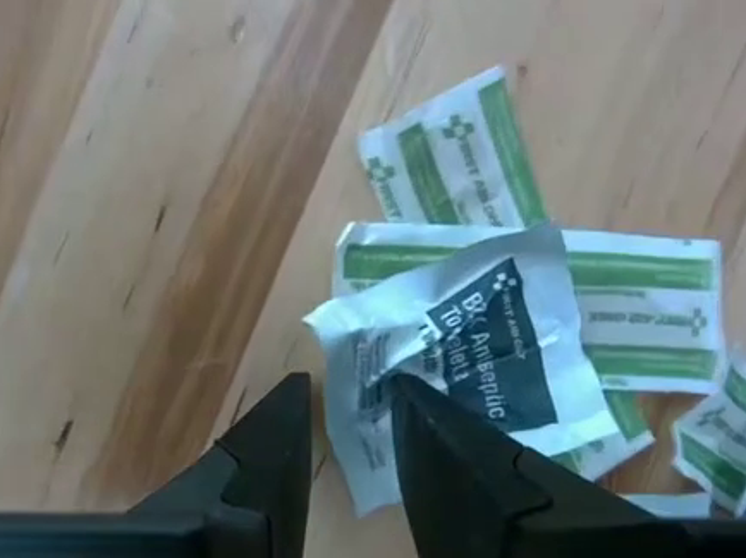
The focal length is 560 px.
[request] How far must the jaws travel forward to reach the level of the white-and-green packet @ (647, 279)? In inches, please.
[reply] 0.6
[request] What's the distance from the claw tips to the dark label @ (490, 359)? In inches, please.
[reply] 1.1
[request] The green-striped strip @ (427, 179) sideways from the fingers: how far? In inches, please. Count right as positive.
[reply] 0.5
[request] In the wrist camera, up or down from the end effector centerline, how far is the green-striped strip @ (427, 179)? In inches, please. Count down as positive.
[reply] -1.7
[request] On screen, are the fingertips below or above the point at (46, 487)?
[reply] above
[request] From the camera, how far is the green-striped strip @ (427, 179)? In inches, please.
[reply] 4.2
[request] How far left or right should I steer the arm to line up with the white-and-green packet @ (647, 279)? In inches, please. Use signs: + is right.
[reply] 2.4
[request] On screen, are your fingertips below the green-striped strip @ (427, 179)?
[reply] yes
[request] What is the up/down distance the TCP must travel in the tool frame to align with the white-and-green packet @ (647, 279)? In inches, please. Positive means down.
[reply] -0.9
